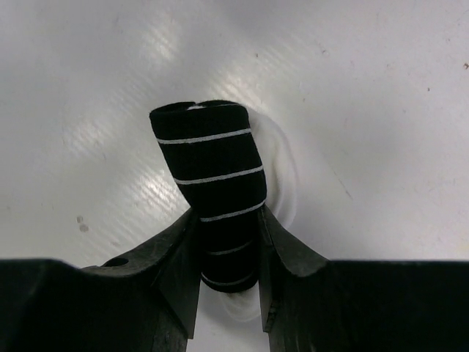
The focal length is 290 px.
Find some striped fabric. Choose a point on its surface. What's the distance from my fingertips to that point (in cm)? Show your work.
Where the fingertips would meet: at (230, 210), depth ≈ 14.9 cm
Striped fabric: at (206, 141), depth ≈ 11.5 cm
Ahead = object depth − fingertip depth = 11.5 − 14.9 = -3.4 cm
Right of the fingertips ≈ -0.8 cm
Down from the fingertips ≈ -3.2 cm
Total distance = √(ahead² + right² + down²) = √((-3.4)² + (-0.8)² + (-3.2)²) = 4.7 cm
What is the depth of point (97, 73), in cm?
15.4
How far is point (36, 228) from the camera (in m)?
0.16
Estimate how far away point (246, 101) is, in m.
0.15
